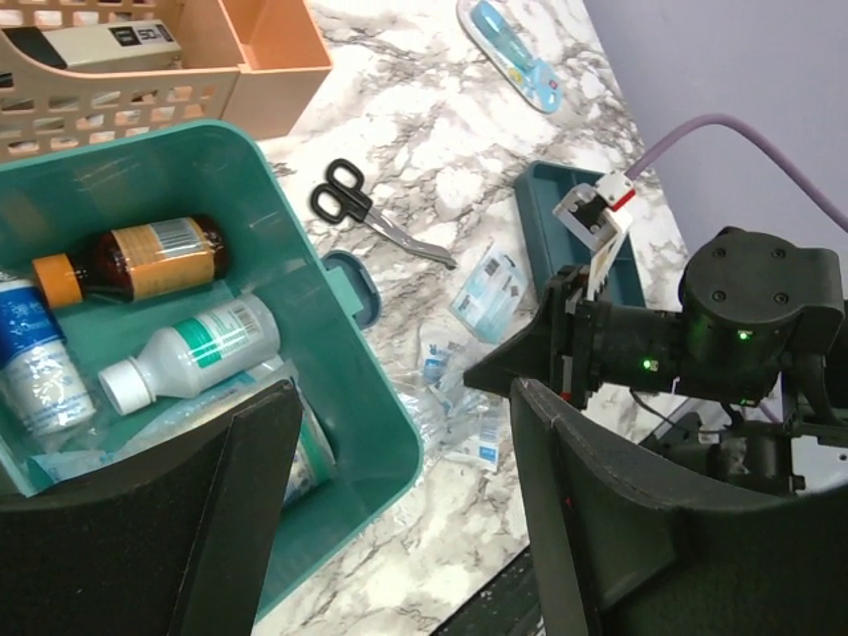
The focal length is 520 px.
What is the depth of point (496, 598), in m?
0.434
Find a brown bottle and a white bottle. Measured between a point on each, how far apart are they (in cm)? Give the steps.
Brown bottle: pixel (154, 259), depth ~ 30.0 cm
White bottle: pixel (190, 357), depth ~ 29.8 cm
Difference across the image ~ 6.1 cm
Depth difference = 30.0 - 29.8 = 0.2 cm
Distance = sqrt(difference across the image**2 + depth difference**2) = sqrt(6.1**2 + 0.2**2) = 6.1 cm
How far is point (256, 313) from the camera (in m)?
0.327
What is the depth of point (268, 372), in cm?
34.1
